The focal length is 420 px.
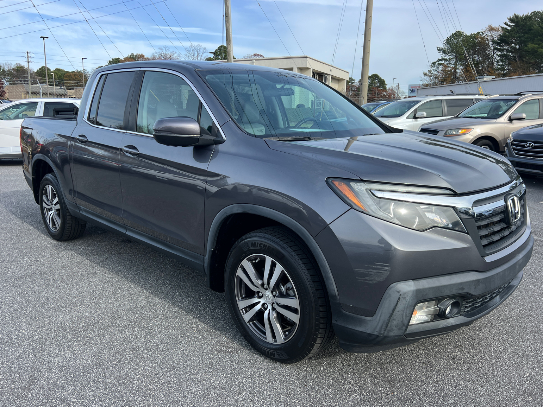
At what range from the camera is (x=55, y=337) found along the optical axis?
2.86 meters

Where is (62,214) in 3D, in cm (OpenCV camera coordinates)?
(-228, 12, 456)

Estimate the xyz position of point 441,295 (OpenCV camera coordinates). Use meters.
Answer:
(0.84, 0.45, 2.07)

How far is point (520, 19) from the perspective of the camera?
197 ft

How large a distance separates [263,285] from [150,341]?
3.03 feet

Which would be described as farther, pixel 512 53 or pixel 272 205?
pixel 512 53

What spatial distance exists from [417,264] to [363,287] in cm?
28

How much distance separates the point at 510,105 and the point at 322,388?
956 cm

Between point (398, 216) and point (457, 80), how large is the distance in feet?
254

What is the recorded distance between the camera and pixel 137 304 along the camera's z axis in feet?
10.9

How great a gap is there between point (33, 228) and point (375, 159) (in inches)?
187

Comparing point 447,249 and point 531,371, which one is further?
point 531,371

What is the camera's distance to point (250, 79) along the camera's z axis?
324cm

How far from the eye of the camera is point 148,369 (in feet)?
8.25

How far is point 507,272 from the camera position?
7.56 ft

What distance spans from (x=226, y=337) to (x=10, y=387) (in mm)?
1269

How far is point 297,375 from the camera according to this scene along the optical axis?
97.3 inches

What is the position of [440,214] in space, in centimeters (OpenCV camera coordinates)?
(84, 6, 209)

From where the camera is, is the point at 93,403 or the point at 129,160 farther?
the point at 129,160

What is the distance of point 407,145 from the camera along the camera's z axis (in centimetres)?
279

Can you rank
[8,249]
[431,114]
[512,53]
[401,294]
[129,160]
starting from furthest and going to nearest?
[512,53], [431,114], [8,249], [129,160], [401,294]

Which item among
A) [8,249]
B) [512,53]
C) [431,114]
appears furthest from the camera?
[512,53]

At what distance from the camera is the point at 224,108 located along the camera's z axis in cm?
283
